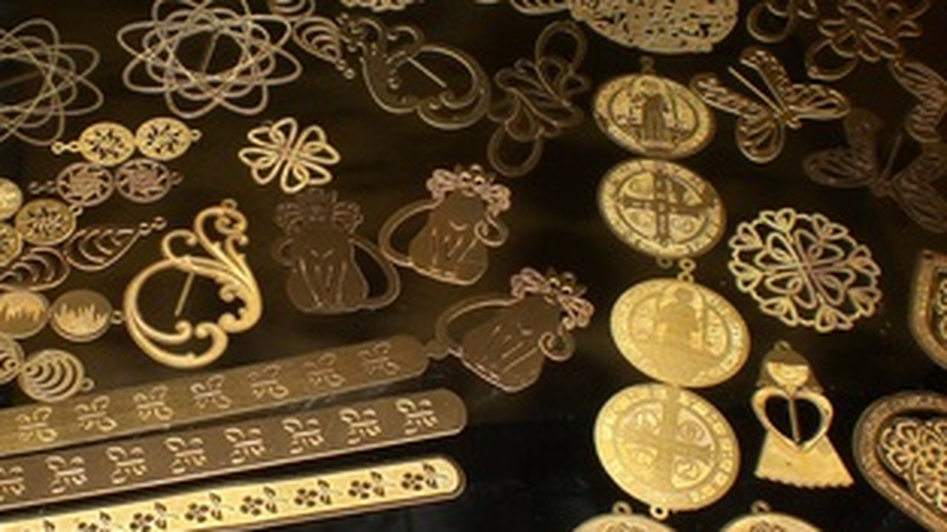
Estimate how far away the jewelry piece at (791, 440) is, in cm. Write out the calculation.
Endpoints: (785, 341), (793, 486)
True span ≈ 3.5 cm
Span in the image = sqrt((793 - 785)^2 + (486 - 341)^2) = 145 px
Focal length ≈ 1460 px
Distance = focal length * true span / span in the image = 1460 * 3.5 / 145 = 35.2 cm
